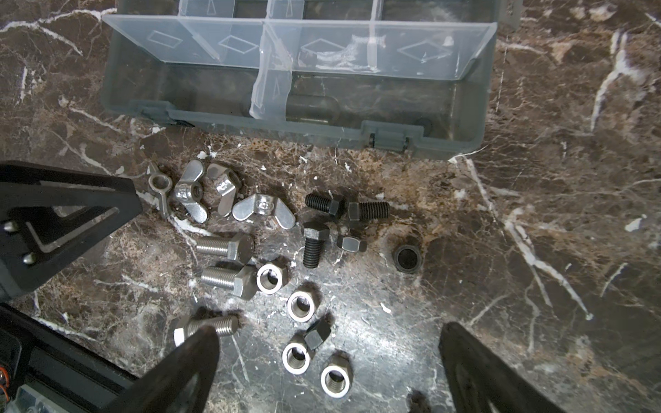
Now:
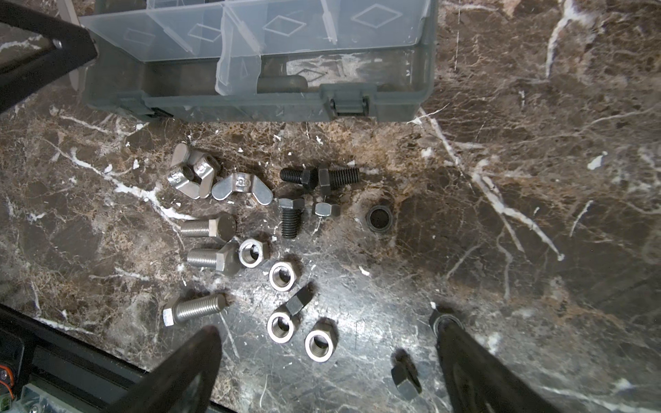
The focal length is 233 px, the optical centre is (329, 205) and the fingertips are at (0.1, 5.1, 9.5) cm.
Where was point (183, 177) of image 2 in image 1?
[202, 191]
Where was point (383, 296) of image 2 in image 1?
[403, 336]
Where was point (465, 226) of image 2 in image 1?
[494, 275]
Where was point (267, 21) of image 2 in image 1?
[305, 40]
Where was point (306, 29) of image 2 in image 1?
[346, 53]
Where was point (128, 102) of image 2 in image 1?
[150, 110]
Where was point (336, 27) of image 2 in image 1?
[378, 56]
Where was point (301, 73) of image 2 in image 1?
[333, 95]
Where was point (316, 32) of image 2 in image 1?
[356, 57]
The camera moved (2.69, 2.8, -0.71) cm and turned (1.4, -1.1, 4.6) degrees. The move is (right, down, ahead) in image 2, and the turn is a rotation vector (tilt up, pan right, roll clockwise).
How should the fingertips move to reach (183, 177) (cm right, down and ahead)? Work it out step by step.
In image 1: (202, 191)
Lens distortion: small
With the camera's turn undone = (202, 191) rotated by (-1.4, 1.1, -4.6) degrees = (207, 207)
Shift in y = 207 - 177 = 30 px
Pixels from centre = 207 - 205 = 2 px
Depth = (focal length * move down - pixels from centre * move ahead) / shift = (233 * 2.8 - 2 * (-0.71)) / 30 = (652.4 - (-1.42)) / 30 = 653.82 / 30 = 21.8 cm
Right of the camera: about -13.7 cm
Down from the camera: about -2.4 cm
From the fingertips = (right, down, depth) - fingertips = (-13.7, -2.4, 21.8) - (0.1, 5.1, 9.5) = (-13.8, -7.5, 12.3) cm
Is that point where the fingertips would close? no
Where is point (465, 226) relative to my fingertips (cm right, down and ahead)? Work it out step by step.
In image 1: (494, 275)
Lens distortion: small
With the camera's turn undone = (494, 275) rotated by (-1.4, 1.1, -4.6) degrees = (507, 268)
Shift in x = 507 - 465 = 42 px
Pixels from centre = 507 - 329 = 178 px
Depth = (focal length * move right - pixels from centre * move ahead) / shift = (233 * 2.69 - 178 * (-0.71)) / 42 = (626.77 - (-126.38)) / 42 = 753.15 / 42 = 17.9 cm
Right of the camera = (x - centre x) * depth / focal length = (465 - 329) * 17.9 / 233 = 10.4 cm
Down from the camera = (y - centre y) * depth / focal length = (226 - 205) * 17.9 / 233 = 1.6 cm
From the fingertips = (right, down, depth) - fingertips = (10.4, 1.6, 17.9) - (0.1, 5.1, 9.5) = (10.3, -3.5, 8.4) cm
Is that point where the fingertips would close? no
